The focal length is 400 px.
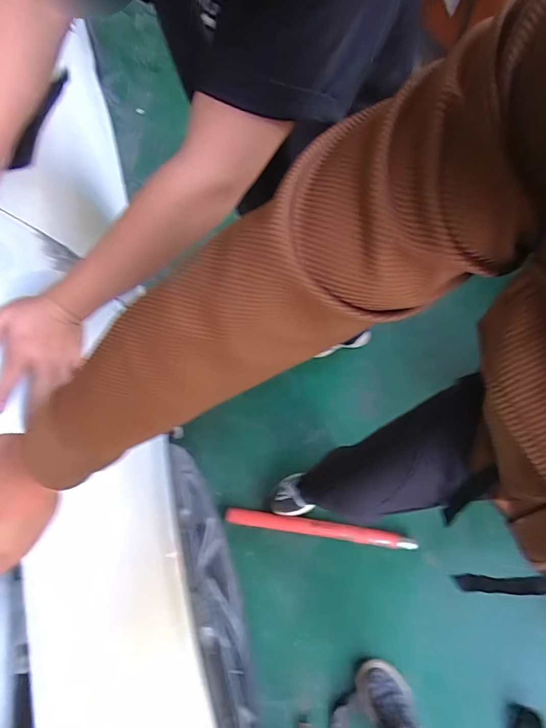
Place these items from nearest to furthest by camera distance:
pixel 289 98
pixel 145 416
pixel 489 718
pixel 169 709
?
pixel 145 416 < pixel 289 98 < pixel 169 709 < pixel 489 718

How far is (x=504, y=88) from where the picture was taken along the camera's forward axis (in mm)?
175

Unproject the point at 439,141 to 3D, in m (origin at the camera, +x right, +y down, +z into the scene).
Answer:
(0.080, -0.106, 0.193)

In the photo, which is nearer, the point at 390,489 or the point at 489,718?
the point at 390,489

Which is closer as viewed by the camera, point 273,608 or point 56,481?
point 56,481

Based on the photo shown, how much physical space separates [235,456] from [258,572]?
1.145 ft

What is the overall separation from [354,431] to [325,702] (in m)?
0.708

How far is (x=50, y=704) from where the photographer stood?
45.0cm

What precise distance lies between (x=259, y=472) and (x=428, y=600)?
596 mm

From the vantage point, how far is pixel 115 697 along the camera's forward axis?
1.562 ft

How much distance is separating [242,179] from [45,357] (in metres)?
0.277

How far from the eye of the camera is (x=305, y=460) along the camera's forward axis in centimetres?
134.0

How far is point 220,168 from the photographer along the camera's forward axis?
377mm

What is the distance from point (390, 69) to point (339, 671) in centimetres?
128.2

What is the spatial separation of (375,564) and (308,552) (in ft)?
0.630

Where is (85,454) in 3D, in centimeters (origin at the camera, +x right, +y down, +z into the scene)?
(-15.2, 7.4, 32.8)

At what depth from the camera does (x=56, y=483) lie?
13.25 inches

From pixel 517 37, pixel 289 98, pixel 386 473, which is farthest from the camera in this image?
pixel 386 473

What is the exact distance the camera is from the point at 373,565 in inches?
45.03

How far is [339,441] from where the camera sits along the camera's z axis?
1.320 metres

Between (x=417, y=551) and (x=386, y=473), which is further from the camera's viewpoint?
(x=417, y=551)

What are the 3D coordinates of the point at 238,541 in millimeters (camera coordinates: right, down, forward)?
(-101, 513, 1168)

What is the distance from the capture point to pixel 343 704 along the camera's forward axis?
1008mm
